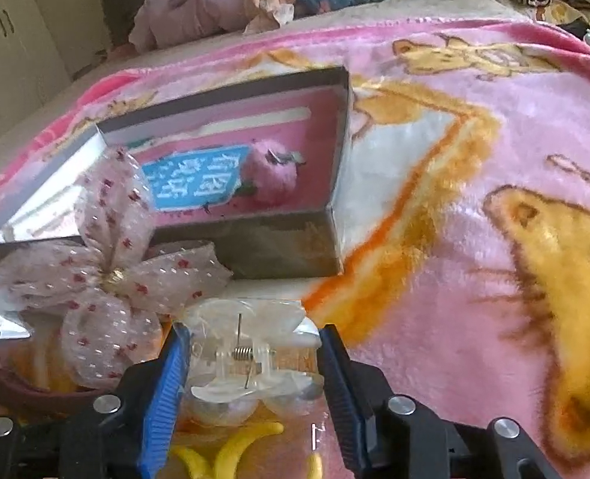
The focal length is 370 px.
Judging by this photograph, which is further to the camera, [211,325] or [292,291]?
[292,291]

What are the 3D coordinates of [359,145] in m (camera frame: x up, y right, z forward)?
(0.070, 0.049, 0.268)

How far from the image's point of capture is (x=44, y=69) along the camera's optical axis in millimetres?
2153

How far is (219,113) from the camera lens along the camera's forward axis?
36.1 centimetres

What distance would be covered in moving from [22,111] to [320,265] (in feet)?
9.40

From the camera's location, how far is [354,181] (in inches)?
9.23

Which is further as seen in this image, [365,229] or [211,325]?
[365,229]

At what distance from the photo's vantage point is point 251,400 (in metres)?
0.10

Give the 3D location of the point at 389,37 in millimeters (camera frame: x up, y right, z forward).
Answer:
(335, 166, 535)

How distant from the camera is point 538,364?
108 mm

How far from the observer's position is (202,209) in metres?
0.24

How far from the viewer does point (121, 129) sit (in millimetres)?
389

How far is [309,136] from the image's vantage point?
0.29 m

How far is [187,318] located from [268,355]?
3.0cm

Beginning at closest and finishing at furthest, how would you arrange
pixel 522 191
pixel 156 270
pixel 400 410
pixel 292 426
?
1. pixel 400 410
2. pixel 292 426
3. pixel 156 270
4. pixel 522 191

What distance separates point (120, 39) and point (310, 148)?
2.33 metres

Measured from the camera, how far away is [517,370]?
11.0 cm

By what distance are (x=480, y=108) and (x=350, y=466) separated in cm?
29.7

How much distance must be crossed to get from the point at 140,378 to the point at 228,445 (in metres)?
0.05

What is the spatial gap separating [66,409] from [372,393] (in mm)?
125

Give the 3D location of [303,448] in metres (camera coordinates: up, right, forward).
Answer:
(-0.072, 0.005, 0.113)

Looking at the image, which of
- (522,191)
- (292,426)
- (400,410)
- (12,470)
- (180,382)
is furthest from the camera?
(522,191)
